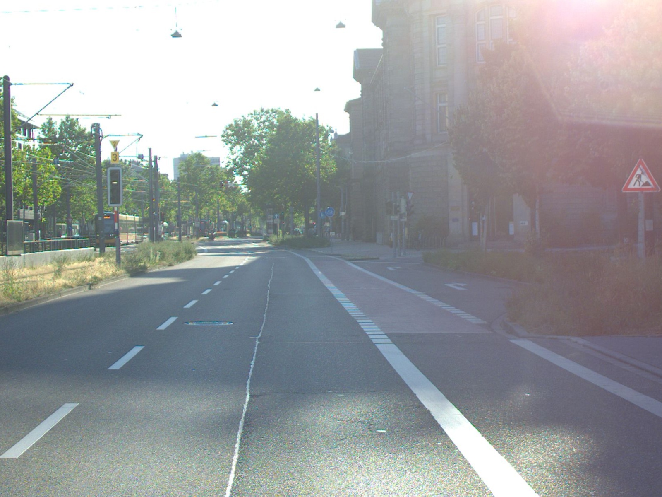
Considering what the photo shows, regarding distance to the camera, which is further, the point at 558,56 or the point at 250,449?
the point at 558,56

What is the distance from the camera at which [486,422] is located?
1119 cm

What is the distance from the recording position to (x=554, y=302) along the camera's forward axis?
21784mm

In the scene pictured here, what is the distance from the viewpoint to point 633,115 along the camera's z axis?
32.3 m

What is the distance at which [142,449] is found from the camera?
32.1 feet

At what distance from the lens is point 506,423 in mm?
11168

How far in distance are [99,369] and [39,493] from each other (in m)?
7.12

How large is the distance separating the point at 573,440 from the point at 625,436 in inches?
20.3

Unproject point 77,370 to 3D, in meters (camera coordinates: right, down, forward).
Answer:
(-2.70, 1.29, 15.08)

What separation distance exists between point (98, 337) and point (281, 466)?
10.7 m

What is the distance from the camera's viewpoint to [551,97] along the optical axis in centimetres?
4677

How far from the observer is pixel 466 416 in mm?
11482

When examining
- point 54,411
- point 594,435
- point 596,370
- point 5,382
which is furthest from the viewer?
point 596,370

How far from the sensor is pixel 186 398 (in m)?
12.7

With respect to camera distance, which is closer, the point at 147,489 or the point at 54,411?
the point at 147,489

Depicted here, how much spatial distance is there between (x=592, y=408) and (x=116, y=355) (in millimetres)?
6692

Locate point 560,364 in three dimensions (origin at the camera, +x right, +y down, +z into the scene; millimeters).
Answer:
(2553, 1282, 15803)

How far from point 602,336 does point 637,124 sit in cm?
1449

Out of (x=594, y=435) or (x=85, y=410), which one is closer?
(x=594, y=435)

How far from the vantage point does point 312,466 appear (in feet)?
29.9

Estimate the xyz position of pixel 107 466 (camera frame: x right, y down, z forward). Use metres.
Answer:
(-1.45, 1.40, 9.22)

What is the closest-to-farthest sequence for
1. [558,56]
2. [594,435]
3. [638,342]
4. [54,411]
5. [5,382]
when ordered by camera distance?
[594,435], [54,411], [5,382], [638,342], [558,56]

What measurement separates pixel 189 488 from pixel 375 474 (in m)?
1.19
